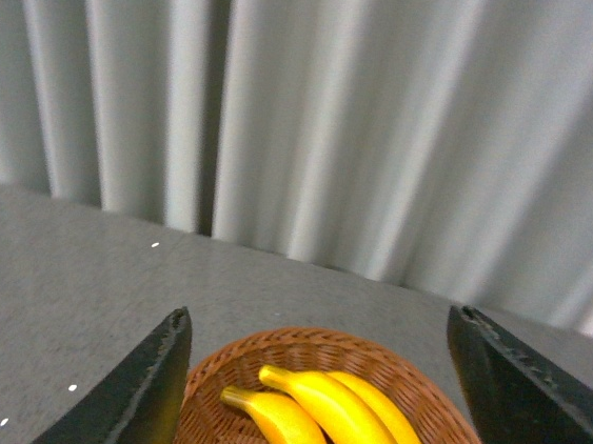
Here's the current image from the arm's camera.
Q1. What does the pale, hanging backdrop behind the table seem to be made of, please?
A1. It seems to be made of fabric.

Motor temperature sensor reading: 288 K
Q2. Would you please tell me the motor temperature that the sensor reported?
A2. The sensor reported a motor temperature of 288 K.

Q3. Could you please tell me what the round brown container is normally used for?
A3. It is normally used for holding or carrying things.

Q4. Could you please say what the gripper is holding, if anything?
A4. Nothing.

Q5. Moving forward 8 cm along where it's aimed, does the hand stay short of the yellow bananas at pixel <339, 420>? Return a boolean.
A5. true

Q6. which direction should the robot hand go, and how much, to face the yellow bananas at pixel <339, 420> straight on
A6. Move 4.5 cm to the right and 22.8 cm down to align with the yellow bananas at pixel <339, 420>.

